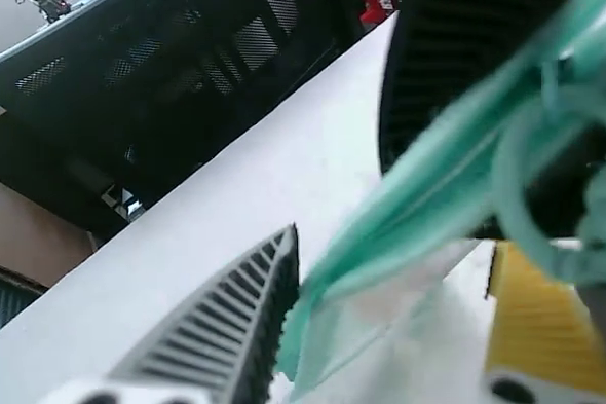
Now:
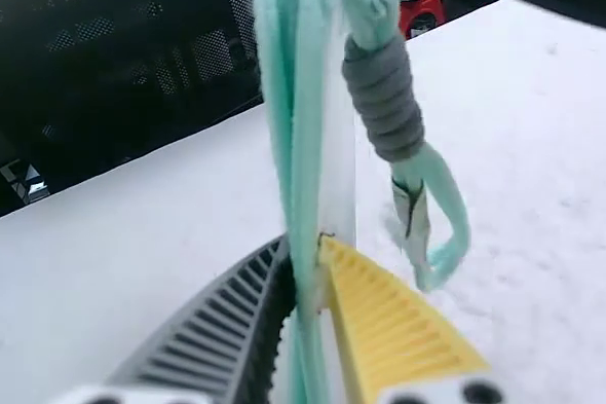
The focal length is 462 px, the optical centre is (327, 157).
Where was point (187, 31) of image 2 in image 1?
[227, 28]
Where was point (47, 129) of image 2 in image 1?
[128, 152]
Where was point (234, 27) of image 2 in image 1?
[269, 10]
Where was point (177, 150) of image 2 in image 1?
[246, 144]
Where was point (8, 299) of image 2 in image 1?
[138, 307]
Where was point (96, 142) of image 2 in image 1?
[174, 152]
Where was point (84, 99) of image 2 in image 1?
[154, 116]
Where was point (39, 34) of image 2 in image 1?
[100, 68]
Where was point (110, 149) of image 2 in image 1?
[188, 156]
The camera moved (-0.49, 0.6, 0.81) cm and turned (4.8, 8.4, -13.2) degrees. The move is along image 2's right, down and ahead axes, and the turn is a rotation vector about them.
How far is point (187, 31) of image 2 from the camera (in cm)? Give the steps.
Same point in image 1: (227, 28)
Lens distortion: small
Without the rotation = (227, 28) rotated by (-4.8, -8.4, 13.2) degrees = (186, 37)
Disparity in y = 37 - 31 = 6 px, too small to triangulate
Depth by eye ~ 54.7 cm
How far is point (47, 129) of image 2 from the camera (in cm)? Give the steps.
Same point in image 1: (128, 152)
Lens distortion: small
Without the rotation = (128, 152) rotated by (-4.8, -8.4, 13.2) degrees = (45, 135)
Disparity in y = 135 - 129 = 6 px, too small to triangulate
Depth by eye ~ 55.2 cm
